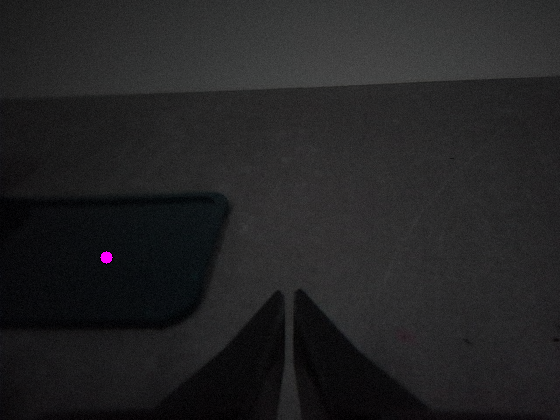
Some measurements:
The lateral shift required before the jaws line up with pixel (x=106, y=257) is 15.0 centimetres left.
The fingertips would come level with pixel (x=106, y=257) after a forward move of 18.7 centimetres.
